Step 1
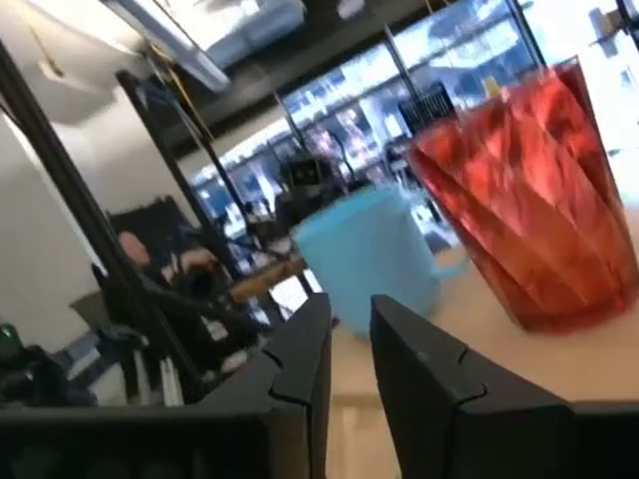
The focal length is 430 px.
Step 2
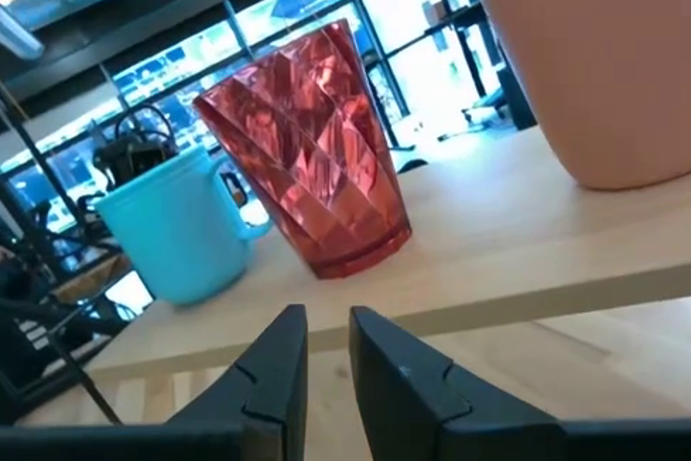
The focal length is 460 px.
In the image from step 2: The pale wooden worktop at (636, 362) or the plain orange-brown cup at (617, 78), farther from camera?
The pale wooden worktop.
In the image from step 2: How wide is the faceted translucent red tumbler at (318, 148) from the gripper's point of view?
6.9 centimetres.
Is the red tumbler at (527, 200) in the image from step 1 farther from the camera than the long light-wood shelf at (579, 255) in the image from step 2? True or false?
True.
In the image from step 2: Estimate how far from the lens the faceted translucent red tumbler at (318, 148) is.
21.5 centimetres.
